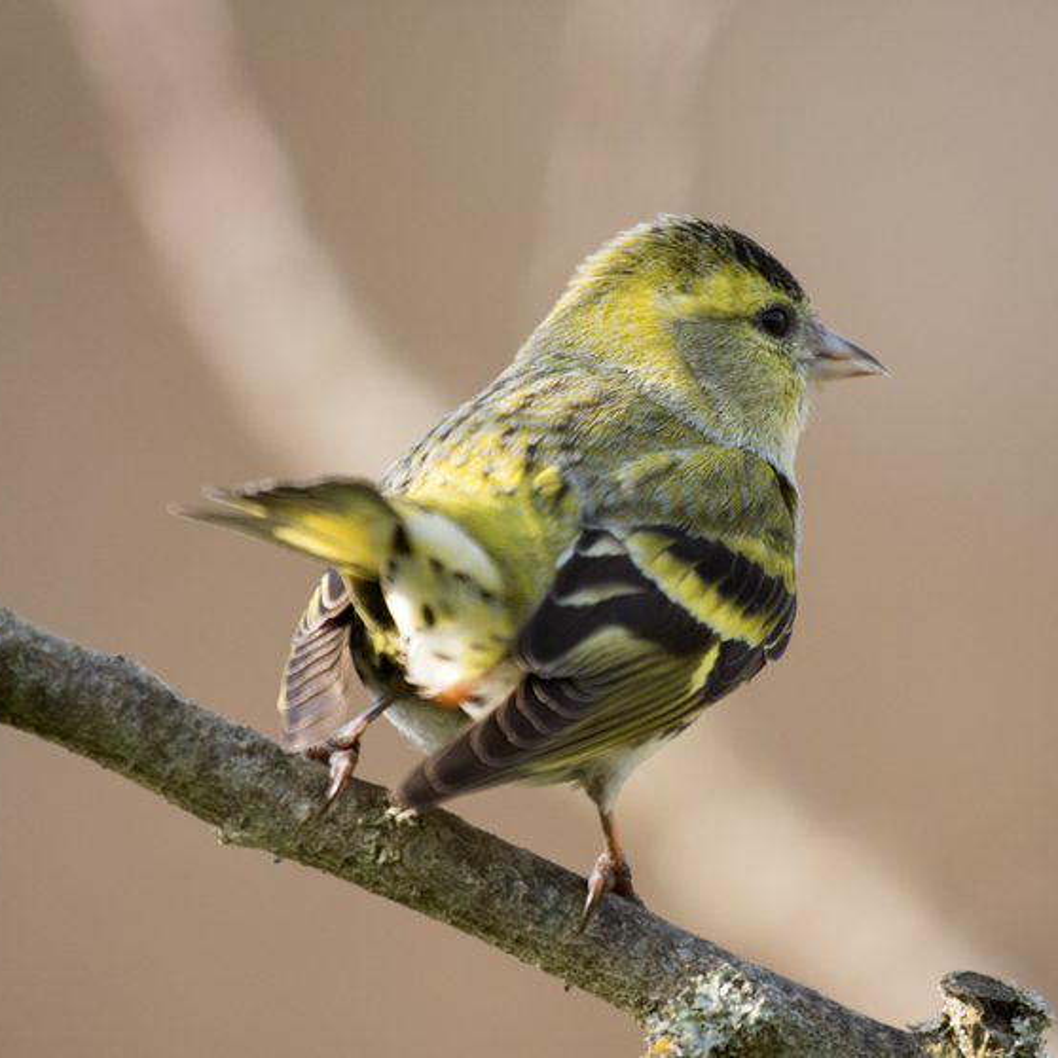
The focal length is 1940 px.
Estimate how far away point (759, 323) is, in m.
0.22
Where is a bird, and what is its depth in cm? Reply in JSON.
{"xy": [569, 535], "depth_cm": 17.2}
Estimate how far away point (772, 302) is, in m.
0.22
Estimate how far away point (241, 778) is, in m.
0.15
